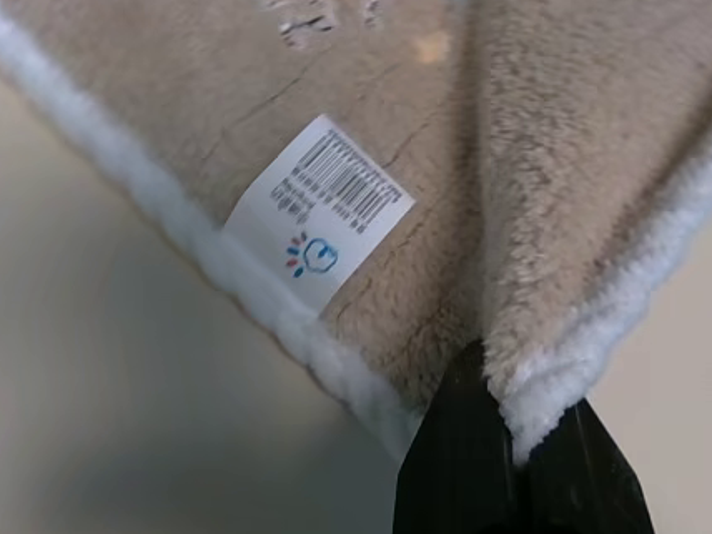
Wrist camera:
At what distance from the camera does the tag appear?
[A] 7.6 cm
[B] 25.8 cm
[C] 17.1 cm
[D] 11.4 cm
[D] 11.4 cm
open gripper how much for the tag?
2.6 cm
